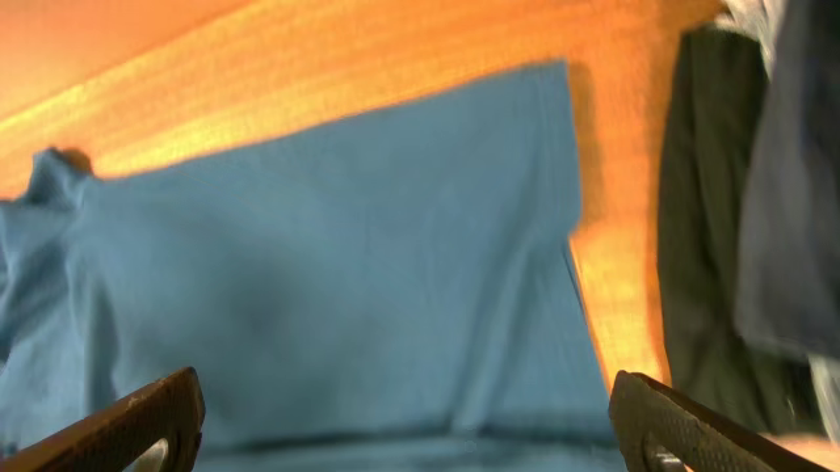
- does the tool need to go right to center on the dark garment at column 748, row 384
(yes/no)
- yes
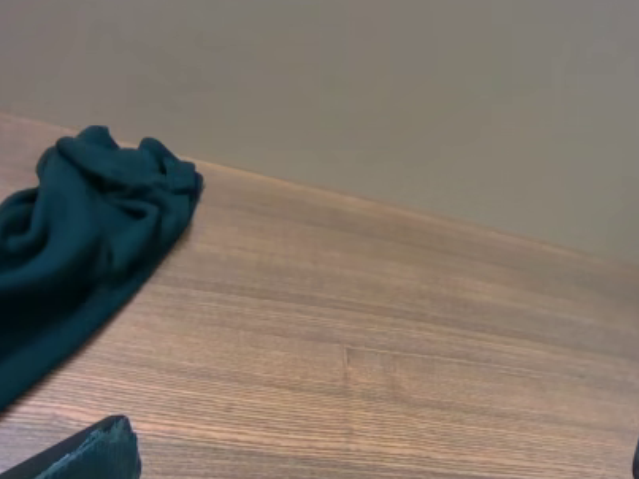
- does the tool need to go right to center on the black garment at column 3, row 287
(yes/no)
- no
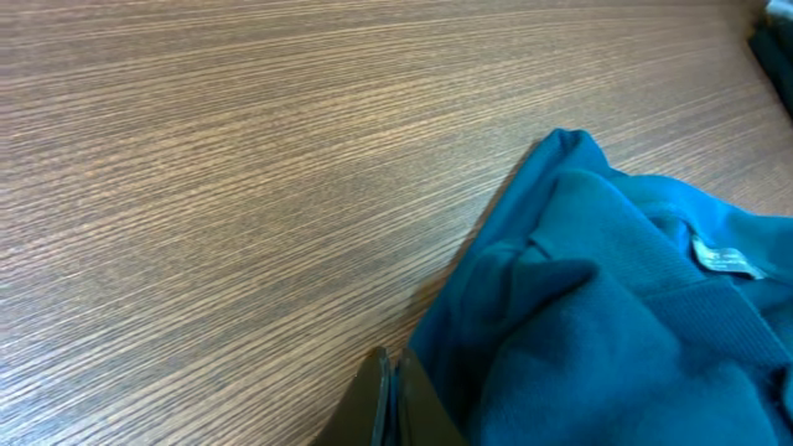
- does the tool need to go right to center on the blue garment at column 592, row 342
(yes/no)
- yes
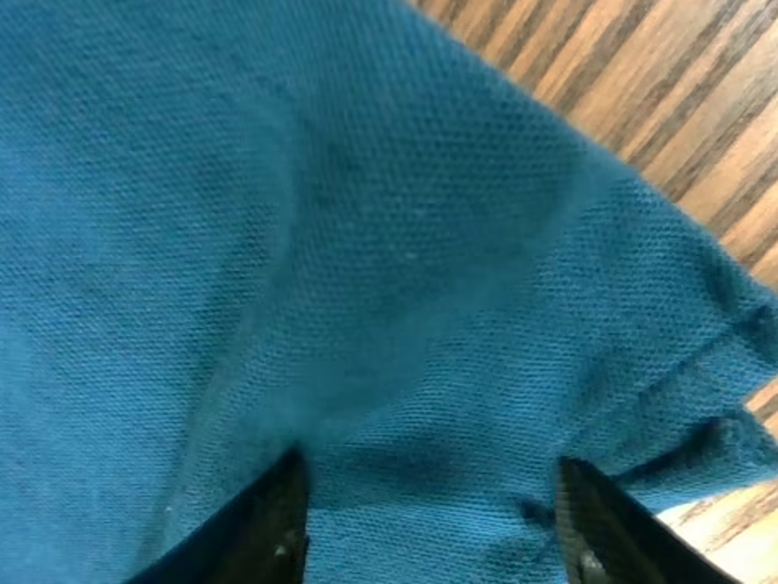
- does the tool need to go right to center on the fabric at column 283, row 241
(yes/no)
- no
